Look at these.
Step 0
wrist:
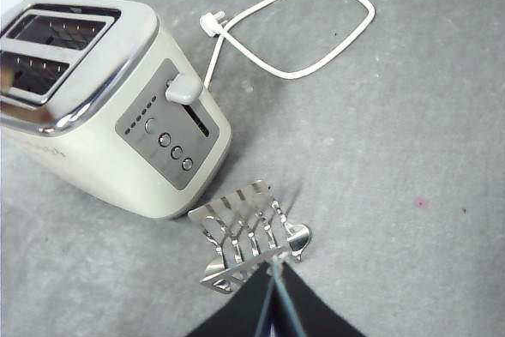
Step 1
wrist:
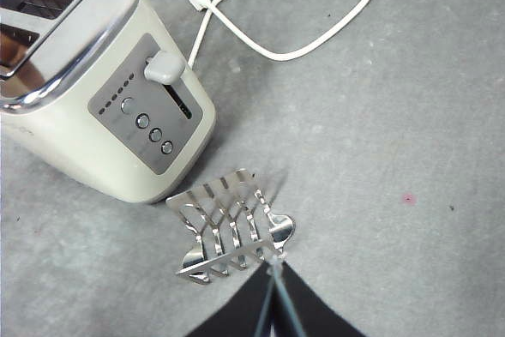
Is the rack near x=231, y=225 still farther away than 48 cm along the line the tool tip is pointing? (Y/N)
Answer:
N
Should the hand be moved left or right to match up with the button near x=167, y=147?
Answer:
left
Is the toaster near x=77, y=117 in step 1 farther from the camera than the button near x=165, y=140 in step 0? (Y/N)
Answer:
N
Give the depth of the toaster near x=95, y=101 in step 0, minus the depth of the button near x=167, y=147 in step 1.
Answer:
-7.6 cm
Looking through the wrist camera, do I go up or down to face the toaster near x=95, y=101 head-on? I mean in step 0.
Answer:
up
